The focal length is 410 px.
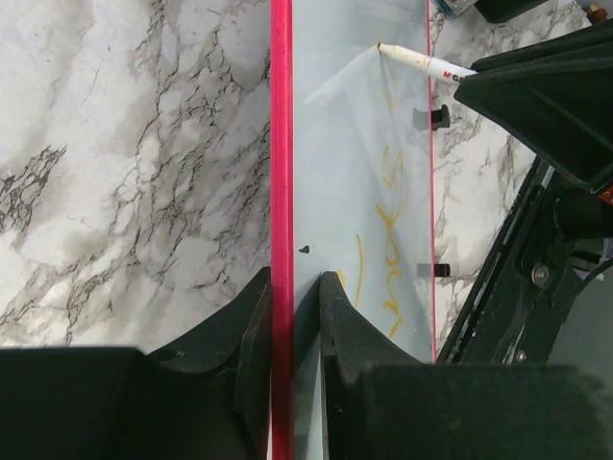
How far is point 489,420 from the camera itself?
0.101ft

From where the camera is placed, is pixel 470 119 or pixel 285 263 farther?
pixel 470 119

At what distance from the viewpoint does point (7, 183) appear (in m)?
0.268

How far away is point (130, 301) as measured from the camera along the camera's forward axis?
297mm

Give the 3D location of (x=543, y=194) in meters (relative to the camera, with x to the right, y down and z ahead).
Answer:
(0.288, -0.043, 0.488)

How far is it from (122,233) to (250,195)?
0.102 m

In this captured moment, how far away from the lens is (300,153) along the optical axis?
0.140 meters

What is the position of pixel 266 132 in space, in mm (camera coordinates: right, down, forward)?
(-34, -82, 346)

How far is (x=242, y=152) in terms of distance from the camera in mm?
337

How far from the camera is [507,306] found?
45.9 cm

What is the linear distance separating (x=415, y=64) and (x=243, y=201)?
17.4 cm

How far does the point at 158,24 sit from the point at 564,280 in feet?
1.702

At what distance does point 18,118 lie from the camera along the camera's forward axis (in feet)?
0.891

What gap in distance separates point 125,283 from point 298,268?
0.695 feet

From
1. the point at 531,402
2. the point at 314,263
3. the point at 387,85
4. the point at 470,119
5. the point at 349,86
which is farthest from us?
the point at 470,119

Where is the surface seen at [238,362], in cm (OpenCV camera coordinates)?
(-1.2, 2.3, 7.2)

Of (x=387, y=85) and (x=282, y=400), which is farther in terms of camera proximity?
(x=387, y=85)

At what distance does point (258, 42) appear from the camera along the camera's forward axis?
13.61 inches

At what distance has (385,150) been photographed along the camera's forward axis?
0.797 feet

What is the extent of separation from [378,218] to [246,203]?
0.144 metres

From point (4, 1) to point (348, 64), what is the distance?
24.5 cm

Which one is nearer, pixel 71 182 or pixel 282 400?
pixel 282 400

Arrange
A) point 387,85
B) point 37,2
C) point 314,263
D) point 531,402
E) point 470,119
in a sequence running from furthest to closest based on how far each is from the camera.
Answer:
point 470,119 → point 37,2 → point 387,85 → point 314,263 → point 531,402
